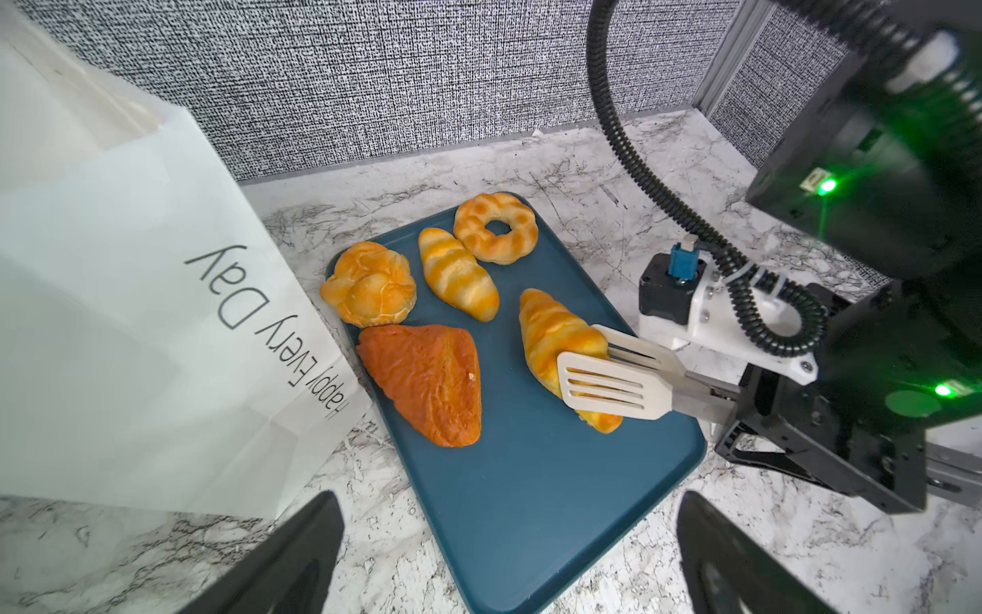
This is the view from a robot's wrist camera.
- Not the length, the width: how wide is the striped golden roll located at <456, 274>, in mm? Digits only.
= 58
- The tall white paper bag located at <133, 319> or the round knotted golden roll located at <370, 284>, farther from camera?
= round knotted golden roll
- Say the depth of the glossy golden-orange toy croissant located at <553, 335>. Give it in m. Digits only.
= 0.299
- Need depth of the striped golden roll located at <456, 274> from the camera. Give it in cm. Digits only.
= 36.2
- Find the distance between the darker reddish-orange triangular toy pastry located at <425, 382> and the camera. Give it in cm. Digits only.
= 29.9
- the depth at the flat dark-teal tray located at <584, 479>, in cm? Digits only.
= 31.7
